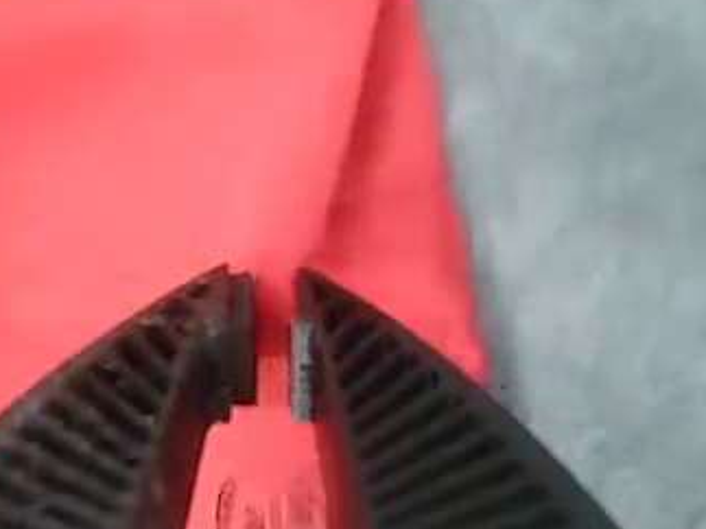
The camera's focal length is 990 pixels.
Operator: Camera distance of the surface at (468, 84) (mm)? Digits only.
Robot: 151
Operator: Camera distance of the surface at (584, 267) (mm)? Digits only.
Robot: 168
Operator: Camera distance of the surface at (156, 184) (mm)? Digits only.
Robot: 149
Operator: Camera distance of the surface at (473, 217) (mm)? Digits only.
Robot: 163
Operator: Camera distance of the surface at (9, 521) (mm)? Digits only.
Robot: 89
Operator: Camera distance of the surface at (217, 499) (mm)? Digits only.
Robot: 185
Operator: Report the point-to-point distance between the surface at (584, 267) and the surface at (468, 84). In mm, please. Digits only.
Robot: 38
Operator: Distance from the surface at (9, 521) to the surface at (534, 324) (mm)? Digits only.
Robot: 105
